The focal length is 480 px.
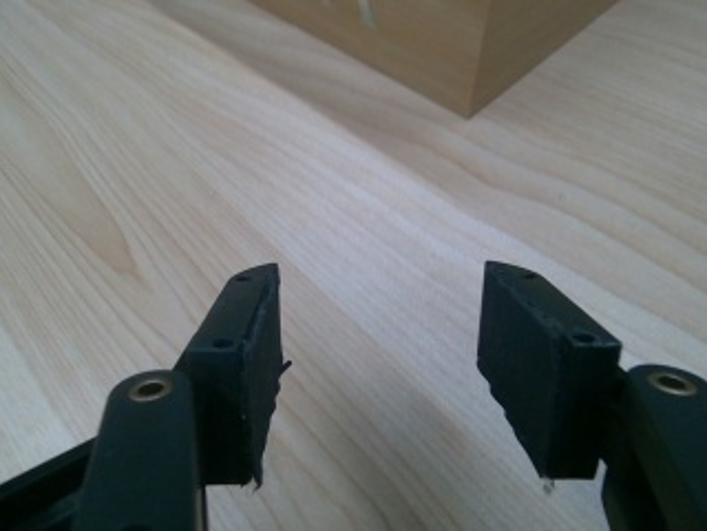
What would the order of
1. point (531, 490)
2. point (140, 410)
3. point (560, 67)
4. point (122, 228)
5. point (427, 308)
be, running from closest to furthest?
point (140, 410) < point (531, 490) < point (427, 308) < point (122, 228) < point (560, 67)

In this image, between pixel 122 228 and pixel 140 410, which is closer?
pixel 140 410

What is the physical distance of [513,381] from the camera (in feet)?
0.281

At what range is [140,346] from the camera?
0.138 metres

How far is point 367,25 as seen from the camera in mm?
192

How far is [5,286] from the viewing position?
0.151 meters

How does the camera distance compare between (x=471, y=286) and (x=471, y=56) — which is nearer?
(x=471, y=286)

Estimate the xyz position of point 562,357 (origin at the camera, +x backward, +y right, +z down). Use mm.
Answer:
(-70, 30, 13)

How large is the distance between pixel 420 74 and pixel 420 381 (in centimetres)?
12.1

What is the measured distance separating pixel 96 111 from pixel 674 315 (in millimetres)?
223

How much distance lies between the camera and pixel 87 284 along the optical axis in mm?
150

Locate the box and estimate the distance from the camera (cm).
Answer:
[449, 56], 17.2 cm

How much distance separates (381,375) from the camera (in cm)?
13.0

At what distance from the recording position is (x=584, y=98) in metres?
0.190

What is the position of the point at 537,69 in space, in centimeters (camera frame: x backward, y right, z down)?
(-20.1, 7.7, -8.1)

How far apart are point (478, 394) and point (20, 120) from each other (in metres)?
0.210

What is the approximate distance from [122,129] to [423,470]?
17.0 centimetres

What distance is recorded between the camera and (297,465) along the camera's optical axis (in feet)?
0.388
